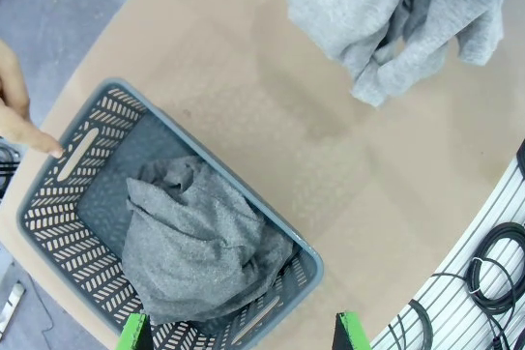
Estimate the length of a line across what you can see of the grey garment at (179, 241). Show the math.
True span ≈ 20.3 cm
Opposite edges: (128, 194), (246, 303)
Span in the image = √((246 − 128)² + (303 − 194)²) = 161 px
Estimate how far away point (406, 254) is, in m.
0.435
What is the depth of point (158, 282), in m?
0.406
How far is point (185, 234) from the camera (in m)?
0.386
